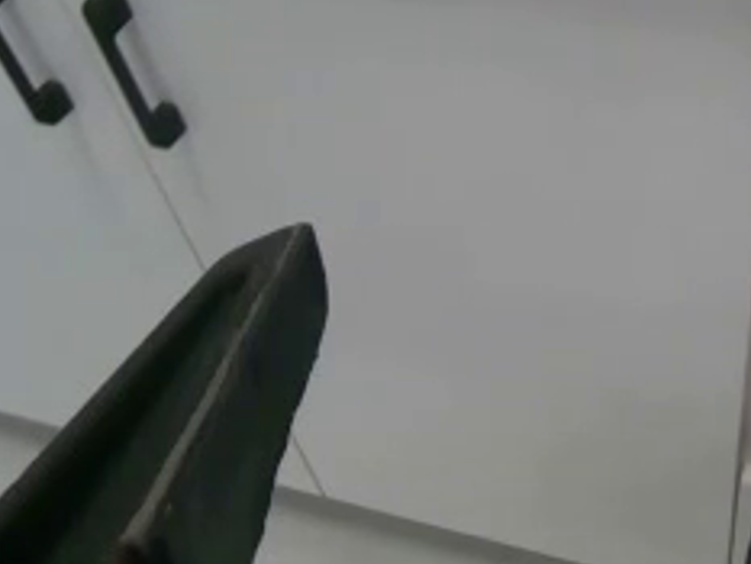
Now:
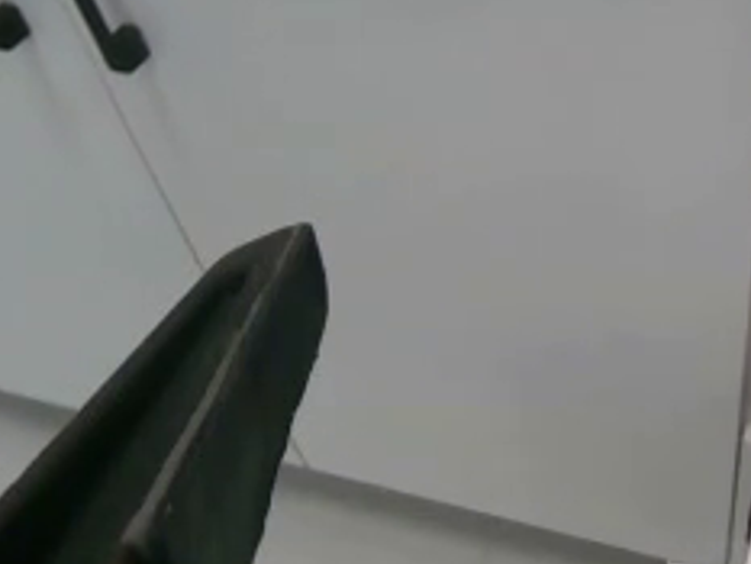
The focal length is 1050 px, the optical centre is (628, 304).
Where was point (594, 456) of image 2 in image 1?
[599, 491]
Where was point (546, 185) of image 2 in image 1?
[556, 254]
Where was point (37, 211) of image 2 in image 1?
[71, 261]
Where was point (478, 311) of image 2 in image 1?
[491, 361]
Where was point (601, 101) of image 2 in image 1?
[608, 183]
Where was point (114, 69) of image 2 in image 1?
[152, 143]
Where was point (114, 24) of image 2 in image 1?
[153, 103]
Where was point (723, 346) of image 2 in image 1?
[721, 398]
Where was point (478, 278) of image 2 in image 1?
[491, 333]
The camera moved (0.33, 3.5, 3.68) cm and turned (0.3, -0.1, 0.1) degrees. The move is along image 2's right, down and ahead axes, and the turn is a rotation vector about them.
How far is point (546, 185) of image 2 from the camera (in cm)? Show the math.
In image 1: (556, 254)
Lens distortion: small
With the camera's turn undone = (556, 254) rotated by (-0.3, 0.1, -0.1) degrees = (558, 260)
Shift in y = 260 - 185 = 75 px
Pixels from centre = 260 - 304 = -44 px
Depth = (focal length * move down - pixels from centre * move ahead) / shift = (1050 * 3.5 - (-44) * 3.68) / 75 = (3675 - (-161.92)) / 75 = 3836.92 / 75 = 51.2 cm
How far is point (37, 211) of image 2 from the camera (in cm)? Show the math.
In image 1: (71, 261)
Lens distortion: small
With the camera's turn undone = (71, 261) rotated by (-0.3, 0.1, -0.1) degrees = (73, 268)
Shift in y = 268 - 211 = 57 px
Pixels from centre = 268 - 304 = -36 px
Depth = (focal length * move down - pixels from centre * move ahead) / shift = (1050 * 3.5 - (-36) * 3.68) / 57 = (3675 - (-132.48)) / 57 = 3807.48 / 57 = 66.8 cm
